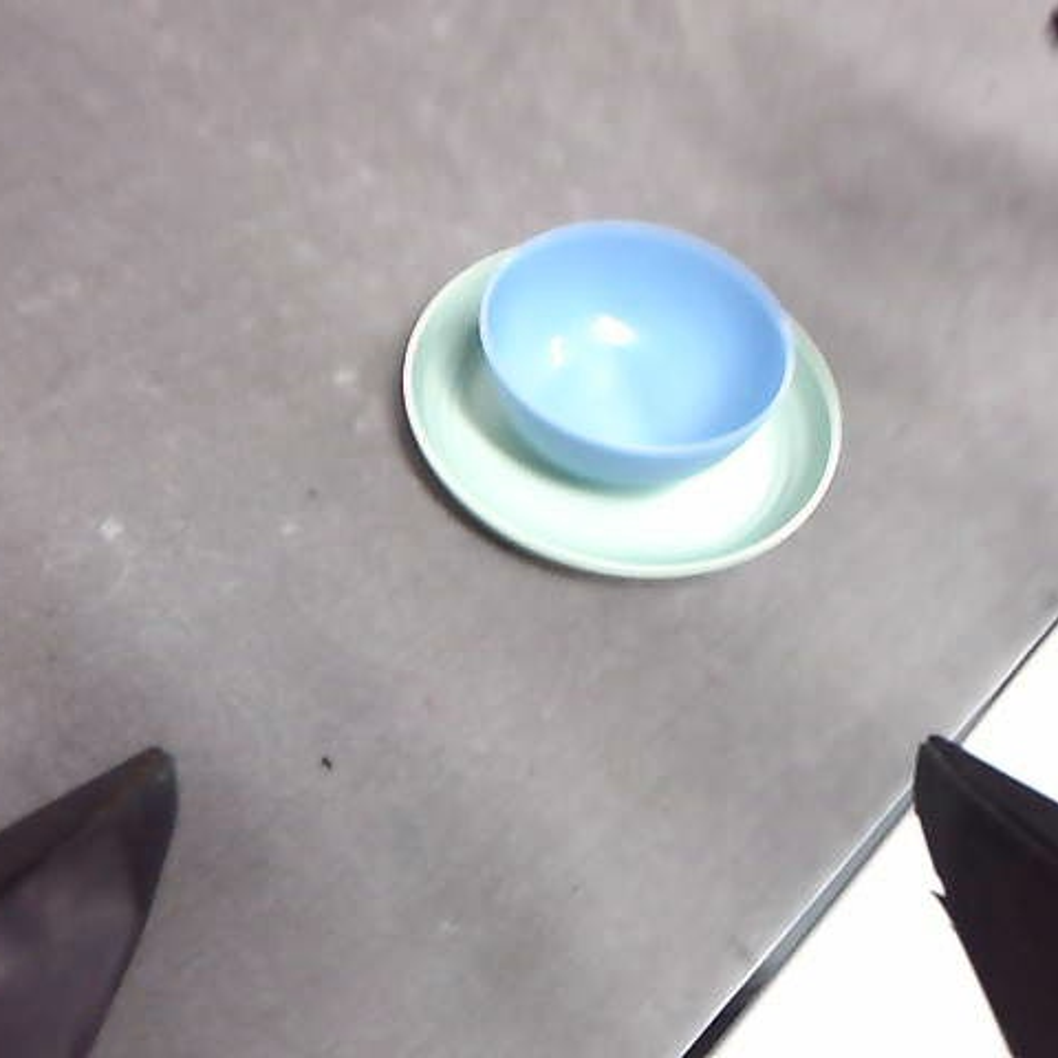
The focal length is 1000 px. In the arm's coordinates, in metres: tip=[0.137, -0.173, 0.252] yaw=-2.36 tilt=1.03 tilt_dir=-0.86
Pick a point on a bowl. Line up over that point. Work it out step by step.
Bowl: pixel (635, 349)
Going straight down, the gripper lands: below the picture
Error right in the picture ≈ 0.065 m
Error up in the picture ≈ 0.317 m
Picture right, in the arm's axes = (cos(yaw), sin(yaw)) = (cos(-2.36), sin(-2.36)) = (-0.710, -0.704)
Picture up, in the arm's axes = (-sin(yaw), cos(yaw)) = (0.704, -0.710)
Move = error right * picture right + error up * picture up = 0.065 * (-0.710, -0.704) + 0.317 * (0.704, -0.710) = (0.177, -0.271) m
New position = tip + move = (0.137, -0.173) + (0.177, -0.271) = (0.314, -0.444) m
Distance to move = sqrt(0.177^2 + (-0.271)^2) = 0.324 m
Lined up before the move (within 0.02 m)? 0.324 >= 0.02, so no
